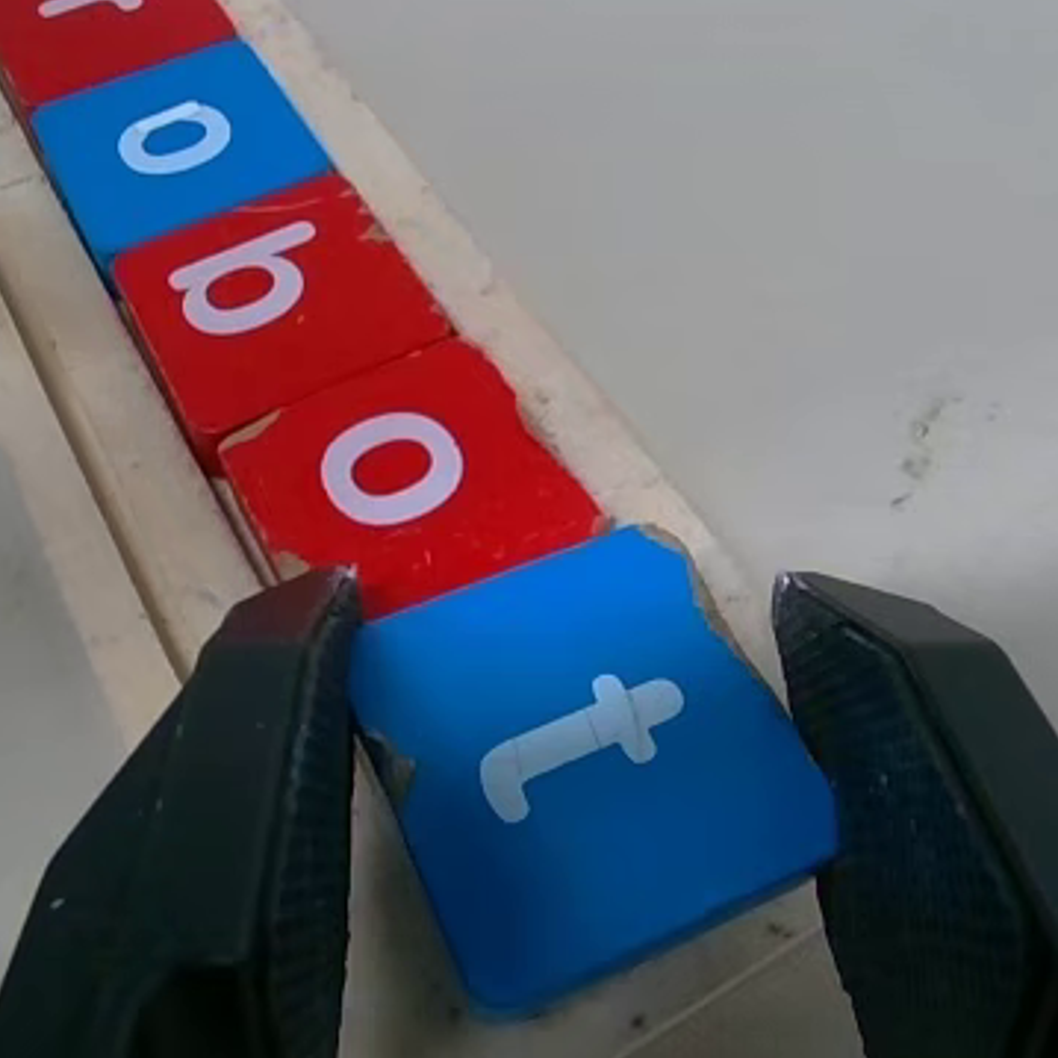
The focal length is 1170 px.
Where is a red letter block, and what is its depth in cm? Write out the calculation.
Position in the image: (287, 296)
Endpoints: (157, 369), (383, 236)
Apparent span = sqrt((383 - 157)**2 + (369 - 236)**2) = 262 px
Actual span ~ 3.0 cm
Distance from the camera = focal length * actual span / apparent span = 1170 * 3.0 / 262 = 13.4 cm
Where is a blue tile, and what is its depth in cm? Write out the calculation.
Position in the image: (151, 151)
Endpoints: (62, 193), (282, 95)
Apparent span = sqrt((282 - 62)**2 + (193 - 95)**2) = 241 px
Actual span ~ 3.1 cm
Distance from the camera = focal length * actual span / apparent span = 1170 * 3.1 / 241 = 15.0 cm
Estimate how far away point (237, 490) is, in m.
0.12
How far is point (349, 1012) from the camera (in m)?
0.09
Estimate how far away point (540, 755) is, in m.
0.10
